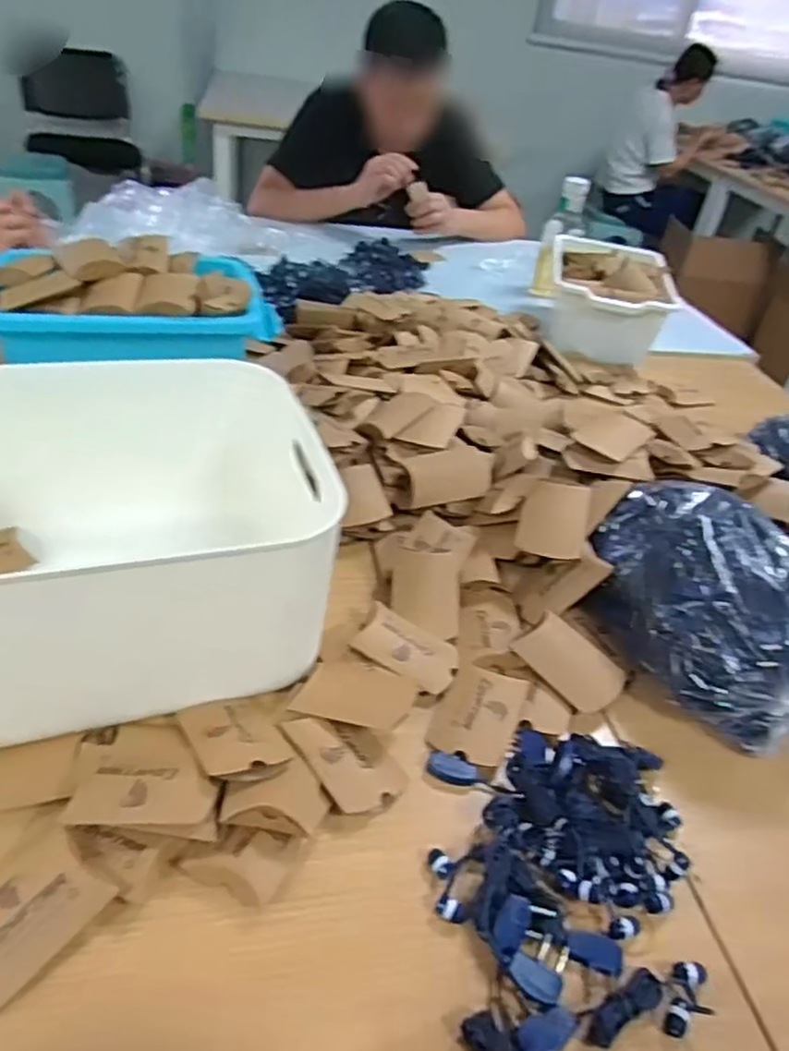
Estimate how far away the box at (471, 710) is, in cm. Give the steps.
Opposite edges: (501, 673), (468, 761)
Real size ≈ 7.0 cm
Apparent size = √((501 − 468)² + (761 − 673)²) = 94 px
Focal length ≈ 700 px
Depth = focal length × real size / apparent size = 700 × 7.0 / 94 = 52.1 cm
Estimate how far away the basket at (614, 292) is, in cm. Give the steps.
Opposite edges: (611, 244), (611, 365)
Real size ≈ 19.9 cm
Apparent size = 365 − 244 = 121 px
Depth = focal length × real size / apparent size = 700 × 19.9 / 121 = 115.1 cm
